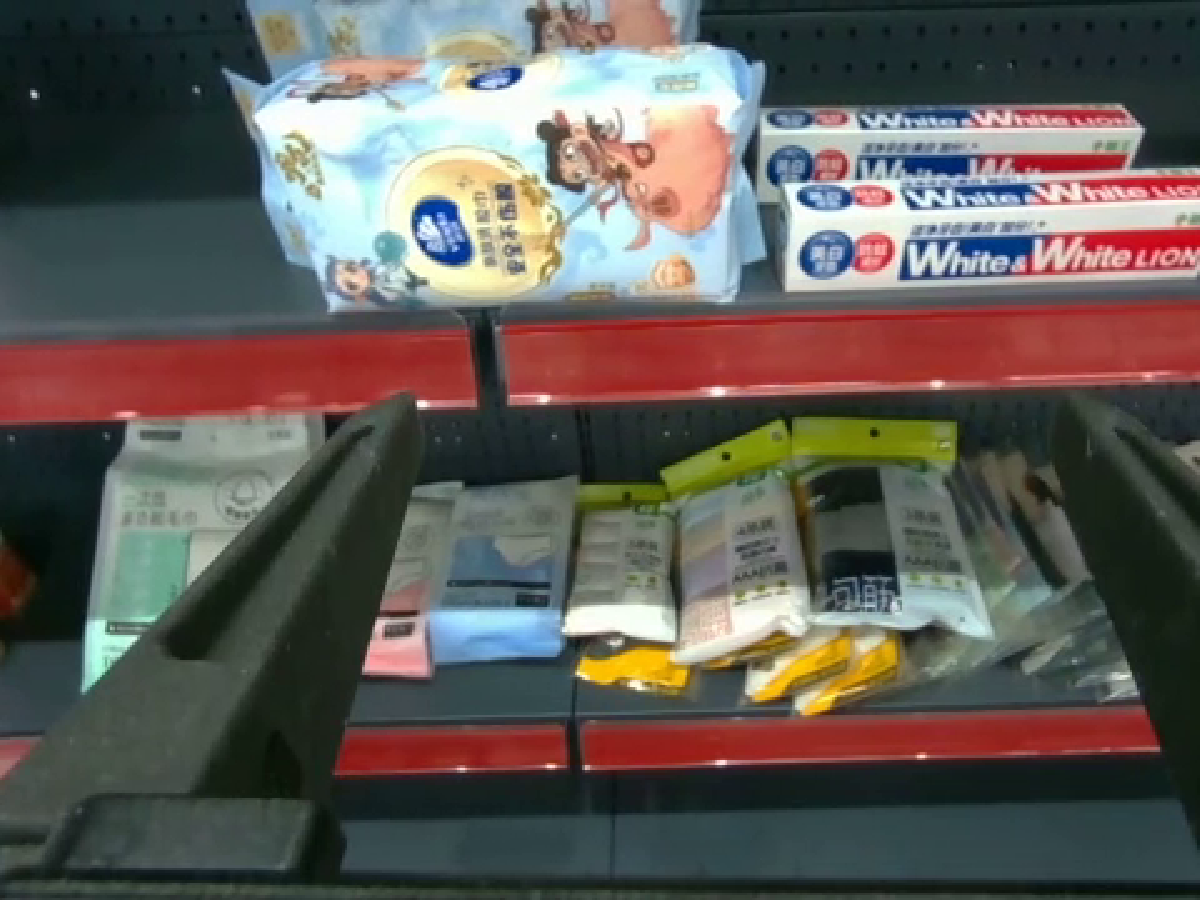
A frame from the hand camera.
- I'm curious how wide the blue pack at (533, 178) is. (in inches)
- I'd put it at 4.1in.
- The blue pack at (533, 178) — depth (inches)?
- It's about 14.1in away.
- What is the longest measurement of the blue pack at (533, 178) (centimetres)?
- I make the blue pack at (533, 178) about 20.1cm.
